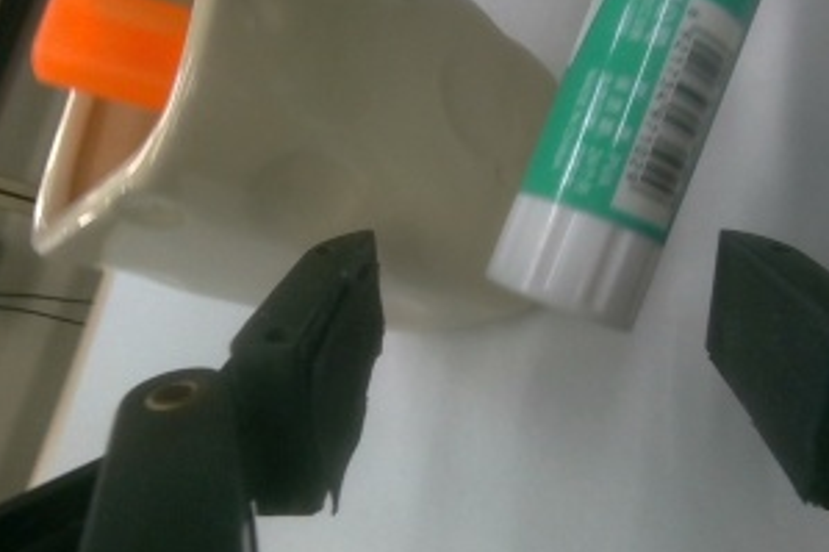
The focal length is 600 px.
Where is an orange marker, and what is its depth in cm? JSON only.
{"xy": [109, 40], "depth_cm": 12.5}
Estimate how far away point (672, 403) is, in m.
0.14
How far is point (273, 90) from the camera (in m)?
0.10
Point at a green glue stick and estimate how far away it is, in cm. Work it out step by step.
Position in the image: (672, 6)
Edges: (566, 74), (708, 130)
Apparent size = sqrt((708 - 566)**2 + (130 - 74)**2) = 153 px
Real size ~ 2.3 cm
Distance = focal length * real size / apparent size = 600 * 2.3 / 153 = 9.0 cm
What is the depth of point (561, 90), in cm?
9.6
